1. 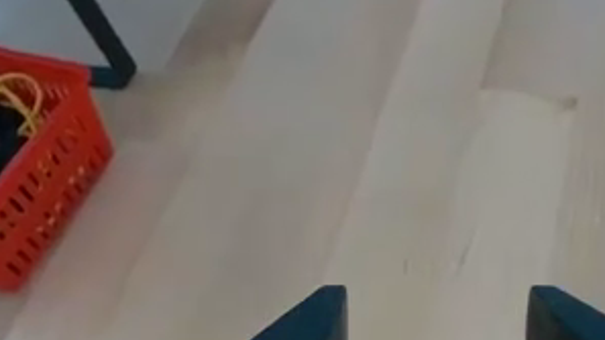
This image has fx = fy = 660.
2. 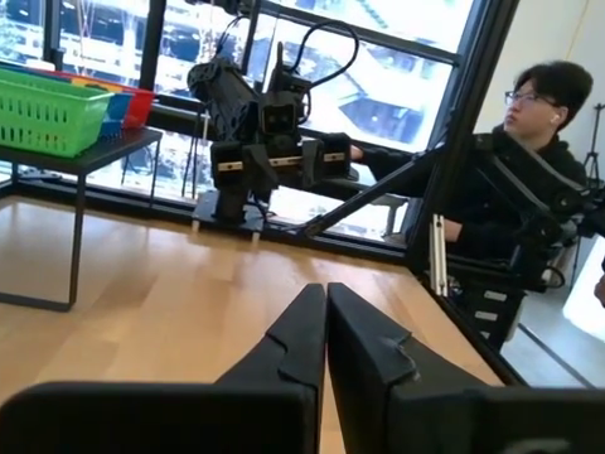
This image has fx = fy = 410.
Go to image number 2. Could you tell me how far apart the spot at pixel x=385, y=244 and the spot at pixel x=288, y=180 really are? 32.3 cm
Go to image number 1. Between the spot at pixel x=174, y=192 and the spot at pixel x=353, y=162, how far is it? 9.3 cm
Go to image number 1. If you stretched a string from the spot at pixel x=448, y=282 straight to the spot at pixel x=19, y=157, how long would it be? 19.5 cm
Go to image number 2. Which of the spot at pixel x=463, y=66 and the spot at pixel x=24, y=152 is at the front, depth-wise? the spot at pixel x=24, y=152
